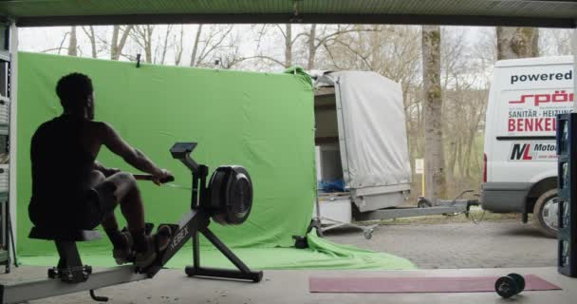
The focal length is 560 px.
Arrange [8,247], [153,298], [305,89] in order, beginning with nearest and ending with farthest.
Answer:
[153,298] → [8,247] → [305,89]

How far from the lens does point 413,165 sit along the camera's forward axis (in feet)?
94.8

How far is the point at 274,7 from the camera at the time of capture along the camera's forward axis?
4.91m

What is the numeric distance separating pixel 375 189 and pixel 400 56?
52.1 feet

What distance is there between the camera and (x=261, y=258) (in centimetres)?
616

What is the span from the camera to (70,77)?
3.68 metres

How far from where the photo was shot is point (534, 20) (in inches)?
205

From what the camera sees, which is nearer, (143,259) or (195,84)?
(143,259)

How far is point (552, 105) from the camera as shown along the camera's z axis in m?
8.05

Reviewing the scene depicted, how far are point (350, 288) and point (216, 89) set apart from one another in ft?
11.1

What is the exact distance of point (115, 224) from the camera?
3.95 m

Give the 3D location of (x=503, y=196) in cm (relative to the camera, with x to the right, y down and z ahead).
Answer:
(318, 65, 824)

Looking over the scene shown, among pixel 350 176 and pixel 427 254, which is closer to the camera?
pixel 427 254

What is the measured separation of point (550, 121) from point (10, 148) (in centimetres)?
704

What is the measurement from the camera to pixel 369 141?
9.25 meters

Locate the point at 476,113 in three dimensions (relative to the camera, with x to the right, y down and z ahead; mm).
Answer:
(9387, -1915, 27734)

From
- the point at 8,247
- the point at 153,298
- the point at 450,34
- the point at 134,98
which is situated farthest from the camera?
the point at 450,34

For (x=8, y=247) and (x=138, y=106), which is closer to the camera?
(x=8, y=247)

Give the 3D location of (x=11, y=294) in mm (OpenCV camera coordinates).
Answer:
(-1611, 826, 3240)

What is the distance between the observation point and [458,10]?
496 centimetres

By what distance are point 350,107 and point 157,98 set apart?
11.1ft

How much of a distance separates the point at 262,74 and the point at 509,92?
3706 millimetres

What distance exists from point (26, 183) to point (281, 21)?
3310 mm
